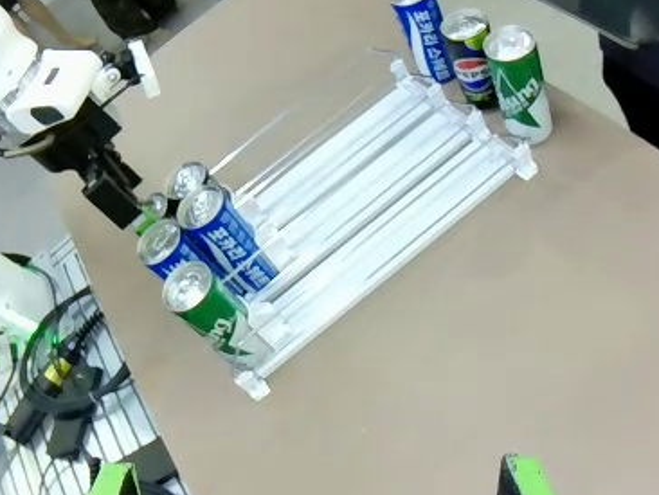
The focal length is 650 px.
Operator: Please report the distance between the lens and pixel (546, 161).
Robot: It's roughly 26.2 inches from the lens.
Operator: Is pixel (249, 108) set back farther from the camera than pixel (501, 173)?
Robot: Yes
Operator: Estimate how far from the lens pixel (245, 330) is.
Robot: Pixel (245, 330) sits about 24.1 inches away.
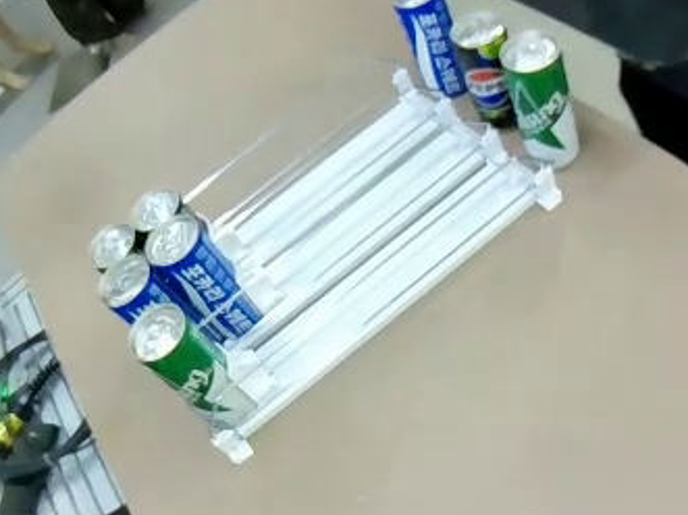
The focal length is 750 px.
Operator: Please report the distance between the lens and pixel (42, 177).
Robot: It's roughly 40.3 inches from the lens.
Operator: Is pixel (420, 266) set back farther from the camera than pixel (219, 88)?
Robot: No
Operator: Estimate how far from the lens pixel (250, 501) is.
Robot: Pixel (250, 501) sits about 24.2 inches away.
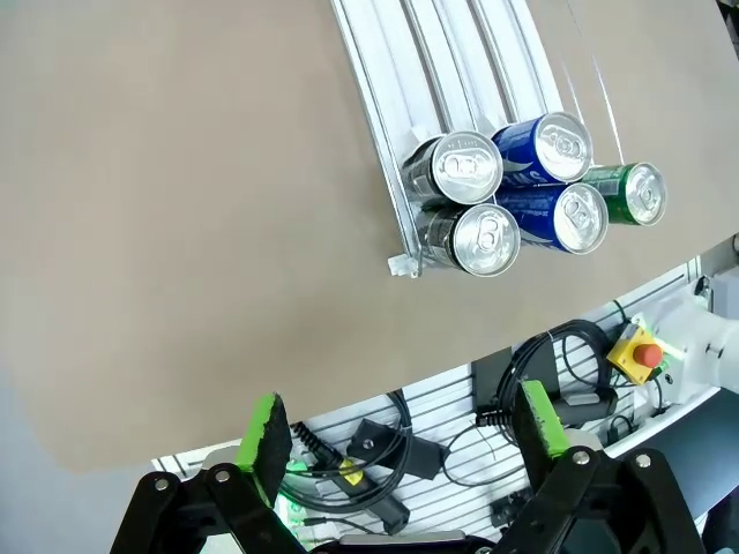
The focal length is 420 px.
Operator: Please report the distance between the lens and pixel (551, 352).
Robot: It's roughly 23.9 inches from the lens.
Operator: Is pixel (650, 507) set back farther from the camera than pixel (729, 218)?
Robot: No
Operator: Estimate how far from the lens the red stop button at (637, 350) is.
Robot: The red stop button at (637, 350) sits about 22.1 inches away.
